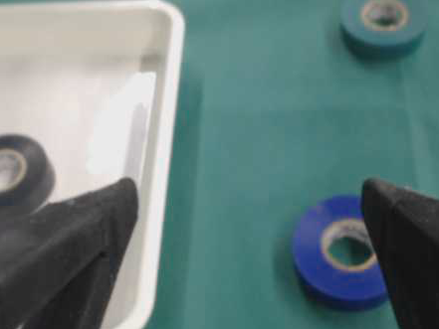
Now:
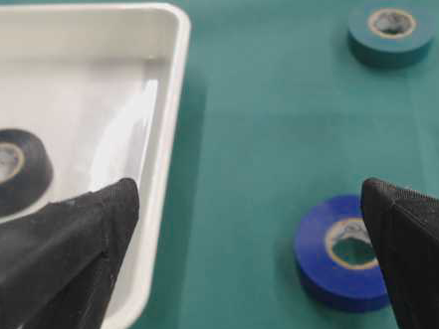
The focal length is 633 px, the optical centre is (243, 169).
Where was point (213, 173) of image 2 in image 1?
[211, 174]
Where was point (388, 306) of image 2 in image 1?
[385, 306]
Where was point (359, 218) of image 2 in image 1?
[358, 218]
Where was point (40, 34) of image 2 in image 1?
[35, 34]
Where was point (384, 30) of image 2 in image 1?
[377, 20]
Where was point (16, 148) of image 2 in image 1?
[18, 154]
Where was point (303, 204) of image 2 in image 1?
[299, 203]
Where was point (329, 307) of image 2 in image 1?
[326, 307]
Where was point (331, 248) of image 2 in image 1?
[327, 249]
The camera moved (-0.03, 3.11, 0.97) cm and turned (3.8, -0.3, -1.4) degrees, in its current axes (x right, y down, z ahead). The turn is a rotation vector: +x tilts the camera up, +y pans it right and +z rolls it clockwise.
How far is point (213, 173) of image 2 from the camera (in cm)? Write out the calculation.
Same point in image 1: (211, 174)
Lens distortion: small
Corrected for the turn = (211, 174) rotated by (-3.8, 0.3, 1.4) degrees = (214, 215)
Disparity in y = 215 - 173 = 42 px
Pixels from centre = 215 - 169 = 46 px
Depth = (focal length * move down - pixels from centre * move ahead) / disparity = (633 * 3.11 - 46 * 0.97) / 42 = (1968.63 - 44.62) / 42 = 1924.01 / 42 = 45.8 cm
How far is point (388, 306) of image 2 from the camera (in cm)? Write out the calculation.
Same point in image 1: (385, 306)
Lens distortion: small
Corrected for the turn = (385, 306) rotated by (-3.8, 0.3, 1.4) degrees = (387, 354)
Disparity in y = 354 - 306 = 48 px
Pixels from centre = 354 - 169 = 185 px
Depth = (focal length * move down - pixels from centre * move ahead) / disparity = (633 * 3.11 - 185 * 0.97) / 48 = (1968.63 - 179.45) / 48 = 1789.18 / 48 = 37.3 cm
